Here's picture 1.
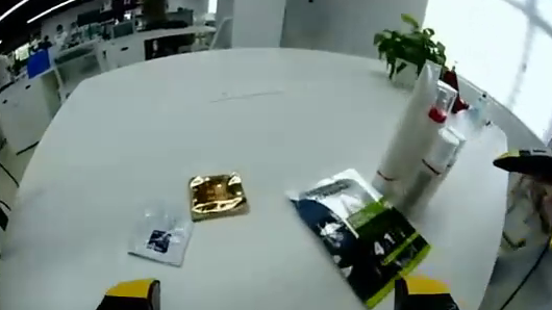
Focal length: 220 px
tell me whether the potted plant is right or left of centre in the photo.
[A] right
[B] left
A
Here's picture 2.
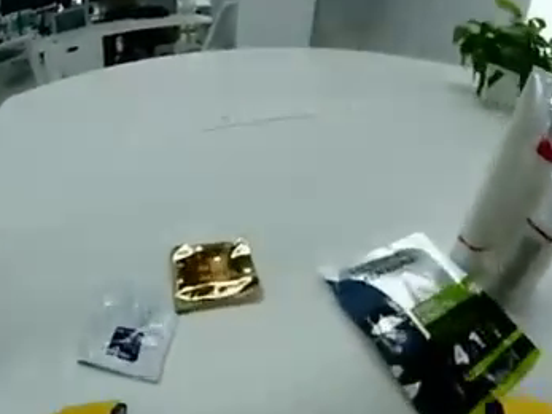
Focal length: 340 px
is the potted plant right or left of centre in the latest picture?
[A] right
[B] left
A
